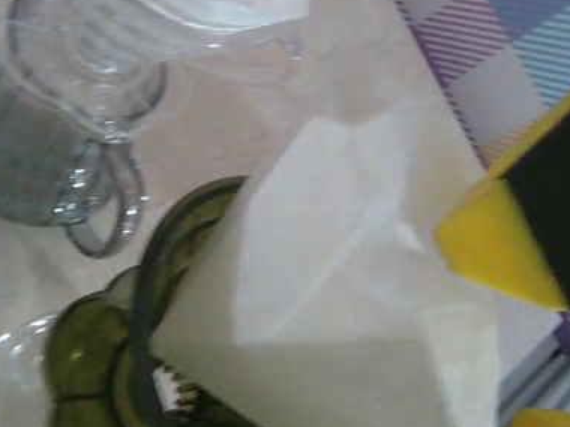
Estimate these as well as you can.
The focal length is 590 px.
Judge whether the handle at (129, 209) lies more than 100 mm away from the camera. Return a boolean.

True

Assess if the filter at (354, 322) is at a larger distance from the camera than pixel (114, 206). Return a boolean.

False

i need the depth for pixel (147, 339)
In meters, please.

Around 0.141 m

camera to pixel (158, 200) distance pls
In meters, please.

Around 0.374 m

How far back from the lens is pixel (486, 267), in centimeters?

Around 15.3 cm

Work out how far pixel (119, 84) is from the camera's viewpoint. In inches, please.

Around 10.1 in

